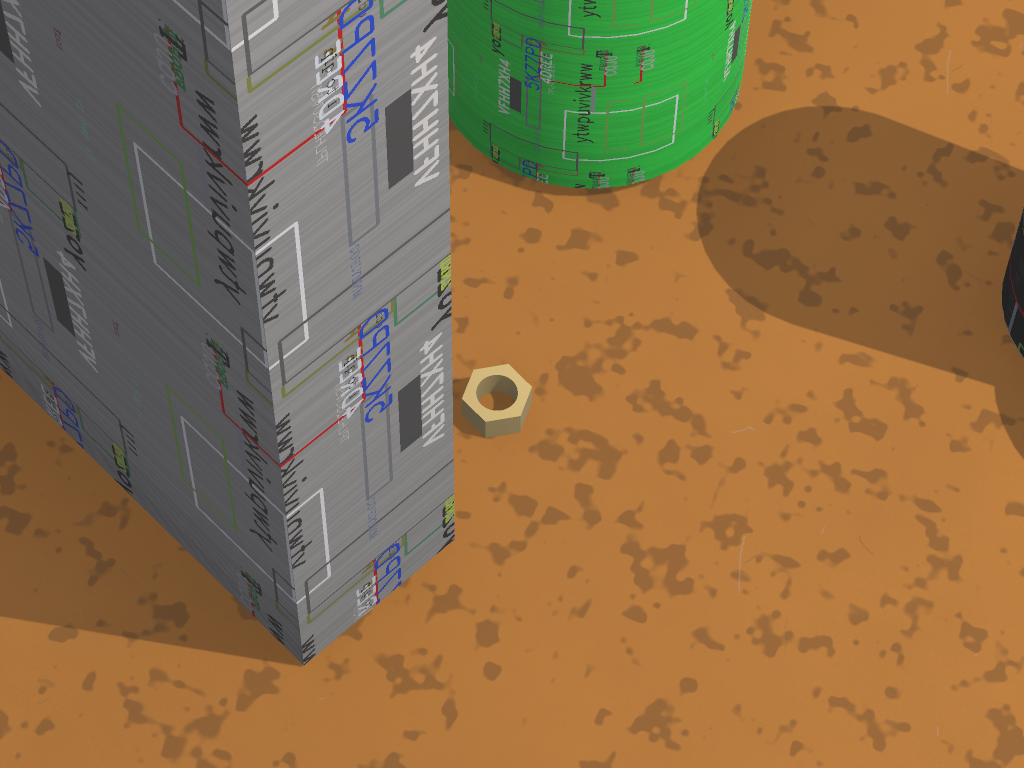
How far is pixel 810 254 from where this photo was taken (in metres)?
0.79

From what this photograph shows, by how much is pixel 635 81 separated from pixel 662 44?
14 mm

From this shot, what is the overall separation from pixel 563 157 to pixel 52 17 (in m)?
0.24

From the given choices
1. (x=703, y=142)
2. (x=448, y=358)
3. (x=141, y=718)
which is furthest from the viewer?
(x=703, y=142)

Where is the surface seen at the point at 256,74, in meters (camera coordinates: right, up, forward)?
(-0.046, 0.055, 0.520)

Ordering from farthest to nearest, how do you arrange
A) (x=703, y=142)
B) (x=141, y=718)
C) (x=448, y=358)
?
(x=703, y=142) → (x=141, y=718) → (x=448, y=358)

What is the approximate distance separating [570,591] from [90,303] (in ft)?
0.48

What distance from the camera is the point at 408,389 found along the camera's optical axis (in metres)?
0.66

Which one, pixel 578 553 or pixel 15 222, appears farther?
pixel 578 553

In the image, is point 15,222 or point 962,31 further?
point 962,31

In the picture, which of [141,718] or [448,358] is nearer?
[448,358]

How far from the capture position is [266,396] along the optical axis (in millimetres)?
612

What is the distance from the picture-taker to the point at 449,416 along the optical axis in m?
0.69

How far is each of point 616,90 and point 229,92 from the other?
0.804ft

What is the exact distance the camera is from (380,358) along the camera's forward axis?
63.6cm

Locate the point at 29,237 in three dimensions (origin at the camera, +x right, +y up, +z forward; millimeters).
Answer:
(-111, 34, 671)

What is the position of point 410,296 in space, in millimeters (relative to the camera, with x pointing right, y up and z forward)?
(-22, 19, 626)

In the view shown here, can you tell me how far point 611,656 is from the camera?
0.72 meters

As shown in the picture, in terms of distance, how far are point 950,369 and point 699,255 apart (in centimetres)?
7.4

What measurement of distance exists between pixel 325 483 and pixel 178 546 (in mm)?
93

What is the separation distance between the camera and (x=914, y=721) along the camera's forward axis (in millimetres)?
715

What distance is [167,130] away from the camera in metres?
0.56

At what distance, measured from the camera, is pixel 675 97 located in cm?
76.4
